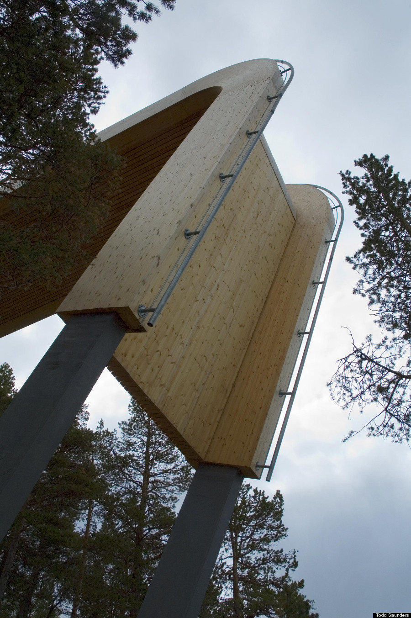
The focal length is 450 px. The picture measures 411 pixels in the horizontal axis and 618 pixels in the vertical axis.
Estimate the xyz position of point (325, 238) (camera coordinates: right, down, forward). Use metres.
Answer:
(2.23, -1.32, 8.42)

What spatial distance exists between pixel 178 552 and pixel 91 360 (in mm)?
2906

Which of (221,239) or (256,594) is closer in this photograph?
(221,239)

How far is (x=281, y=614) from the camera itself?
986 centimetres

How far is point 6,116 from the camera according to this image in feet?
11.1

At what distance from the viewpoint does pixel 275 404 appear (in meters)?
6.48

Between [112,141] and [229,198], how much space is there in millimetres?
2389

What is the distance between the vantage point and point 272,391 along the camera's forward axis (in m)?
6.50

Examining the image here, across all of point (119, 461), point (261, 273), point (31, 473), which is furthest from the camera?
point (119, 461)

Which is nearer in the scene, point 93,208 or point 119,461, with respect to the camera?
point 93,208

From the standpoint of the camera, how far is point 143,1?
13.1ft

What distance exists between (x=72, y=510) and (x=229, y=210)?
35.5ft

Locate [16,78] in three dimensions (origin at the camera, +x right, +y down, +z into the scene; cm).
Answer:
(-144, -176, 346)

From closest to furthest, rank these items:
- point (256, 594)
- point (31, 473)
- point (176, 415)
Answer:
point (31, 473), point (176, 415), point (256, 594)

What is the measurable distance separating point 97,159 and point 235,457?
393 cm

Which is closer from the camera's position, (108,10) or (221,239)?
(108,10)

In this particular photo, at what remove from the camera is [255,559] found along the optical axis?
1217 centimetres

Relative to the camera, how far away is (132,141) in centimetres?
776

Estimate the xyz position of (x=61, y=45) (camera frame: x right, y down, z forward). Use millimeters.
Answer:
(-1205, -2200, 3783)

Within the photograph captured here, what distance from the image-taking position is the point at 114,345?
12.7 feet

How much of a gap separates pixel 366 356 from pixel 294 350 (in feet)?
4.22

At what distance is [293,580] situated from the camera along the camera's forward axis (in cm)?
1152

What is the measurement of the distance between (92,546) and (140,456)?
2.70m
